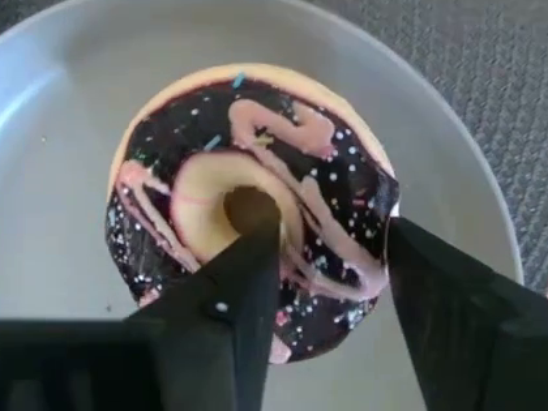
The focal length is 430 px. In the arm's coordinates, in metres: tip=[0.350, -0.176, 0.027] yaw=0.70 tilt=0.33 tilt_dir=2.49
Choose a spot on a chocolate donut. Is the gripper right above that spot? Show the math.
Chocolate donut: pixel (251, 208)
Spot straight below the gripper: (336, 249)
Offset right in the picture: about -0.021 m
Offset up in the picture: about 0.010 m
Picture right, in the arm's axes = (cos(yaw), sin(yaw)) = (cos(0.70), sin(0.70)) = (0.765, 0.644)
Picture up, in the arm's axes = (-sin(yaw), cos(yaw)) = (-0.644, 0.765)
Move = offset right * picture right + offset up * picture up = -0.021 * (0.765, 0.644) + 0.010 * (-0.644, 0.765) = (-0.023, -0.006) m
Goal = tip + move = (0.350, -0.176) + (-0.023, -0.006) = (0.327, -0.182) m
Length of the move = sqrt((-0.023)^2 + (-0.006)^2) = 0.024 m
Lined up (within 0.02 m)? 0.024 >= 0.02, so no
